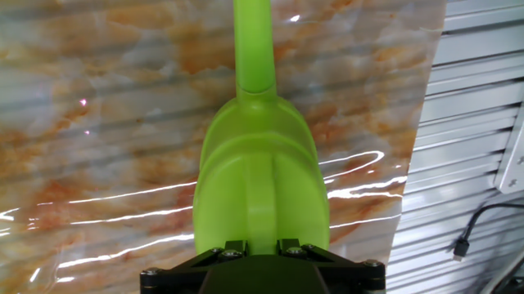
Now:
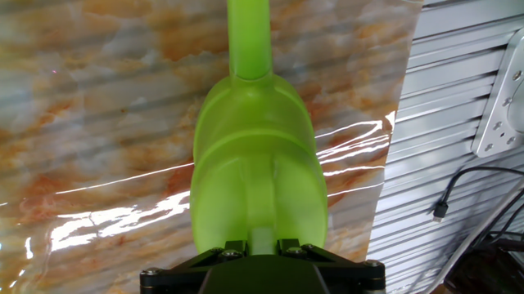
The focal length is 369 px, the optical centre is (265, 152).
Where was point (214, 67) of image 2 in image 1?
[231, 82]
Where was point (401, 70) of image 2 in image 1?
[420, 96]
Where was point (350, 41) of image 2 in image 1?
[367, 63]
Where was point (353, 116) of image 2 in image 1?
[369, 140]
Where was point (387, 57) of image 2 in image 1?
[405, 82]
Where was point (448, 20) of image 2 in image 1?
[468, 47]
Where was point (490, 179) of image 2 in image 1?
[515, 218]
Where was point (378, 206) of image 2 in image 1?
[395, 239]
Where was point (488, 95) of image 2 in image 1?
[511, 128]
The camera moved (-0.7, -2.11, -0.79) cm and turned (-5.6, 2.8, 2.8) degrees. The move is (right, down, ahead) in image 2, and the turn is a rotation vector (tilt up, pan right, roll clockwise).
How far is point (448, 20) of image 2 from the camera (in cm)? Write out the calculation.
In image 1: (468, 47)
Lens distortion: small
With the camera's turn undone = (468, 47) rotated by (5.6, -2.8, -2.8) degrees = (445, 0)
Parallax in y = 0 − 20 = -20 px
Pixels from centre = 0 − 152 = -152 px
Depth = (focal length × move down − pixels from centre × move ahead) ÷ parallax = (369 × (-2.11) − (-152) × (-0.79)) ÷ (-20) = (-778.59 − 120.08) ÷ (-20) = -898.67 ÷ (-20) = 44.9 cm
